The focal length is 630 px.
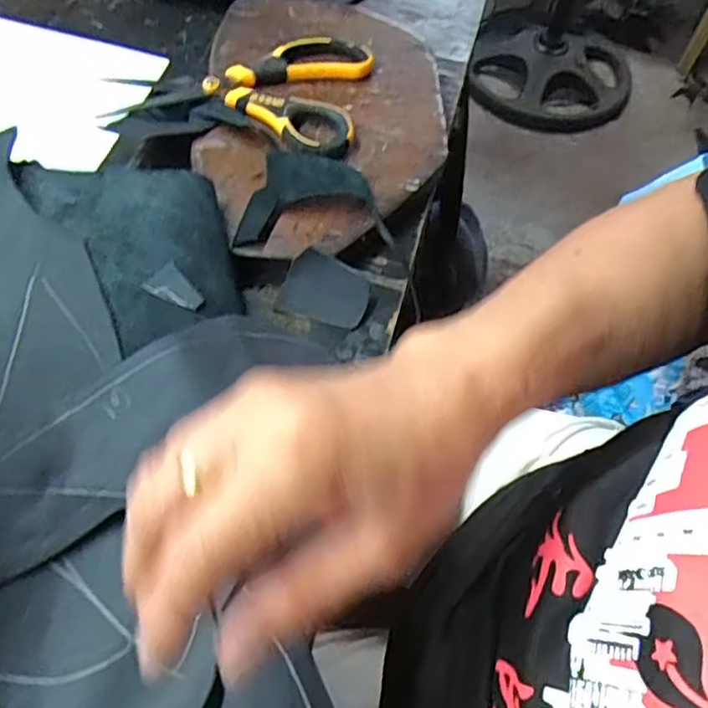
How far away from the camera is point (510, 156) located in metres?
1.570

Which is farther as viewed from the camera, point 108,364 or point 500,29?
point 500,29

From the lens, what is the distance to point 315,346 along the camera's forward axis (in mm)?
372

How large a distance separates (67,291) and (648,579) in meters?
0.294

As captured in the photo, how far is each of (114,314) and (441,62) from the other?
355 mm

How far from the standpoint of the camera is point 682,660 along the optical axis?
191 millimetres

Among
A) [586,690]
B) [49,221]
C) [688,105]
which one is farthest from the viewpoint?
[688,105]

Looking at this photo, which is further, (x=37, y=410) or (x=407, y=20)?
(x=407, y=20)

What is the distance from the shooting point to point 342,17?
0.518 meters

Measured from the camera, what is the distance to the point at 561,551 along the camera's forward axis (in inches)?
10.41

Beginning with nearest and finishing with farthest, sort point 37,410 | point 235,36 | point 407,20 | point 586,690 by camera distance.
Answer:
1. point 586,690
2. point 37,410
3. point 235,36
4. point 407,20

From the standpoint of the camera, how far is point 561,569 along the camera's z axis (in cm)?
26.1

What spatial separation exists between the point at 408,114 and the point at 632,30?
1603 mm

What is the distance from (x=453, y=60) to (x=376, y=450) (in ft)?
1.450

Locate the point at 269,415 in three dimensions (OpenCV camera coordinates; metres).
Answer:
(-0.026, 0.019, 0.193)

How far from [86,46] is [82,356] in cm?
33.0

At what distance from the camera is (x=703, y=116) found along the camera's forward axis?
5.131 ft

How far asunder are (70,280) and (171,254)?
0.177ft

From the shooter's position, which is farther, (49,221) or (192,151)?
(192,151)

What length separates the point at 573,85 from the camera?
1.603m

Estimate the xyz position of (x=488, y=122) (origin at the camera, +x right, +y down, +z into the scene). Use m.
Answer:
(0.334, -0.576, 1.576)

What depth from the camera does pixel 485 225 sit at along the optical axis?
139.9 cm

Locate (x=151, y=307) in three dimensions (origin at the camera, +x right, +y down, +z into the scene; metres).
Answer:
(-0.107, -0.025, 0.335)
